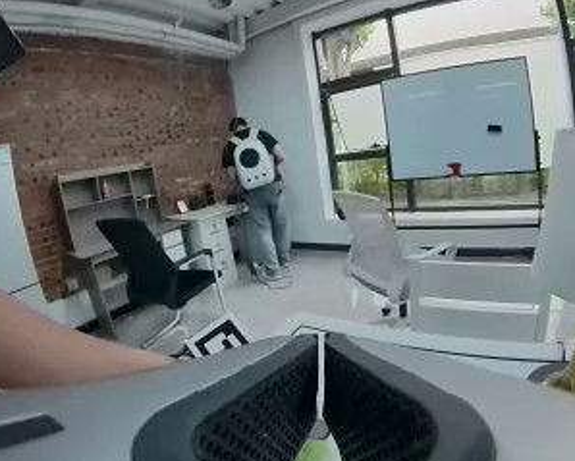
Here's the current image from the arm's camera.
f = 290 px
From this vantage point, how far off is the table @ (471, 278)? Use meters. 0.65
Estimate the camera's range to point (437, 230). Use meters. 2.45
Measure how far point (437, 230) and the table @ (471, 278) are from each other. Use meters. 2.02
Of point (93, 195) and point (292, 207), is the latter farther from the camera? yep
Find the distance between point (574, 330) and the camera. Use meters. 1.20
